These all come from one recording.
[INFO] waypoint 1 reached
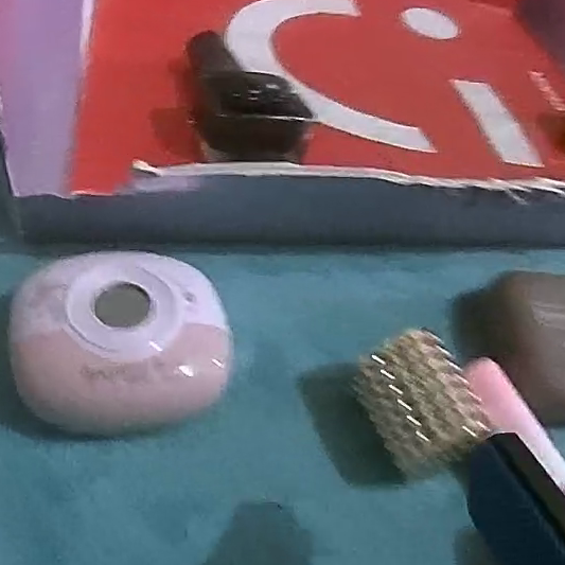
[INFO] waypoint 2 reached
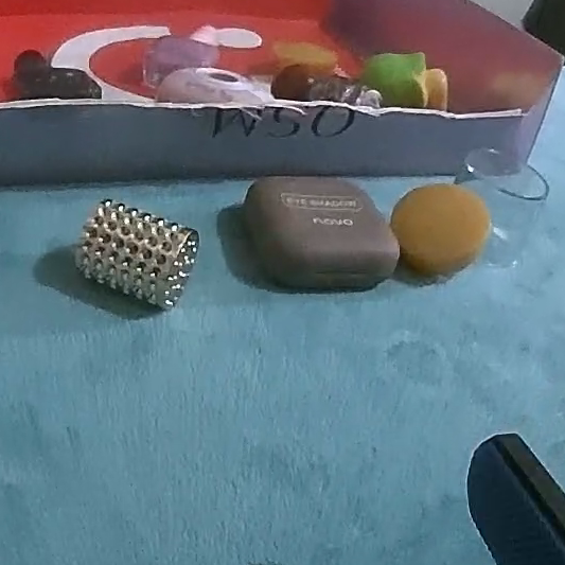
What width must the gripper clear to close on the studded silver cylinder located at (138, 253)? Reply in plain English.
I'd say 3.4cm.
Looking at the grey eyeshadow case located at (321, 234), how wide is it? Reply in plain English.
5.2cm, roughly.
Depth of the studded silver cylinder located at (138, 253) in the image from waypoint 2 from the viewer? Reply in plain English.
18.9cm.
